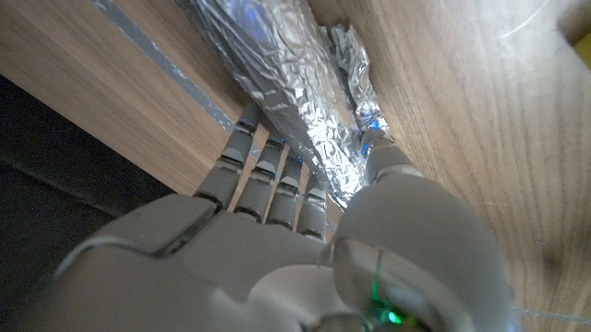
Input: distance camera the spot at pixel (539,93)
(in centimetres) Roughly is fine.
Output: The camera is 9 cm from the spot at pixel (539,93).
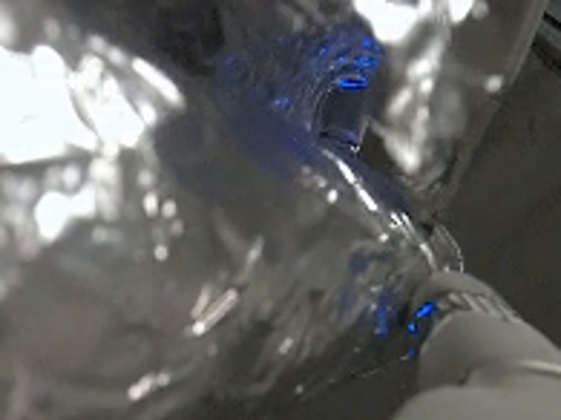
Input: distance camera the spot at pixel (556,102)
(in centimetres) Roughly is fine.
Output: The camera is 86 cm from the spot at pixel (556,102).
